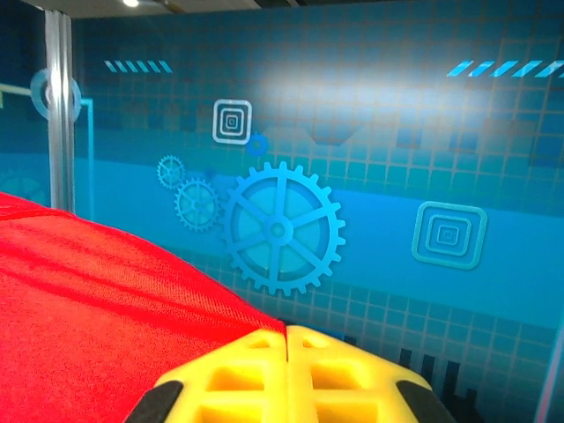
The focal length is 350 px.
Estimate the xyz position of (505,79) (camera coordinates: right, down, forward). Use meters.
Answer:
(0.361, -0.220, 0.555)

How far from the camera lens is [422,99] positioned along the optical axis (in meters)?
0.602

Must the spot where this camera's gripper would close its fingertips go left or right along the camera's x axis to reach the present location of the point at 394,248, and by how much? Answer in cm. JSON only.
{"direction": "right", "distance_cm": 21.0}

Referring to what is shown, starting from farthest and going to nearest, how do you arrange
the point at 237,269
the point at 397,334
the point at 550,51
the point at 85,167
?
the point at 85,167
the point at 237,269
the point at 397,334
the point at 550,51

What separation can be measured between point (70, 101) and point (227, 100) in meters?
0.451

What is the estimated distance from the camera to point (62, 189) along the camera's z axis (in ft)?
2.945

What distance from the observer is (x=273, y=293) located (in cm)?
76.2

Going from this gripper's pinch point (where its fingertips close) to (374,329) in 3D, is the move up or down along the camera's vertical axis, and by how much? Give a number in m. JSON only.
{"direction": "down", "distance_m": 0.195}

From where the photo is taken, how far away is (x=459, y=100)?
582mm

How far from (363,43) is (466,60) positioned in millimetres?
177

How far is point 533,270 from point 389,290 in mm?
240

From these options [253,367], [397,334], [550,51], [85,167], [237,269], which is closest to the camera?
[253,367]

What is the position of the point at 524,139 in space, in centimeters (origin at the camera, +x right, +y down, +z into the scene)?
(39.4, -12.3, 55.6)

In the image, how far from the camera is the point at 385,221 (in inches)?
25.77

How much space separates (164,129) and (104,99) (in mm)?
195

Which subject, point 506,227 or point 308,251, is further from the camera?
point 308,251

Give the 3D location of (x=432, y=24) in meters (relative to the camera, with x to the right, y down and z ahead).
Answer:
(0.253, -0.324, 0.580)

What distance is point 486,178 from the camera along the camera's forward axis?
1.915ft

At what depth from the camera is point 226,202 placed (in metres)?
0.771

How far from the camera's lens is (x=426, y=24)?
0.583 m

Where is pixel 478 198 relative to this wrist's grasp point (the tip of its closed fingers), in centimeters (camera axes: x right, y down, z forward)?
(33.5, -6.3, 49.9)

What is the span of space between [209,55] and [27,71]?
0.463 m

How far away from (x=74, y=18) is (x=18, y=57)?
16.2 cm

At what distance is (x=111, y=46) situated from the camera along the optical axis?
0.815 m

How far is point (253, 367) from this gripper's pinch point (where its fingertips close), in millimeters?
24

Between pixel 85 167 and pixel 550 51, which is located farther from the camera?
pixel 85 167

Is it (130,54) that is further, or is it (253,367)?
(130,54)
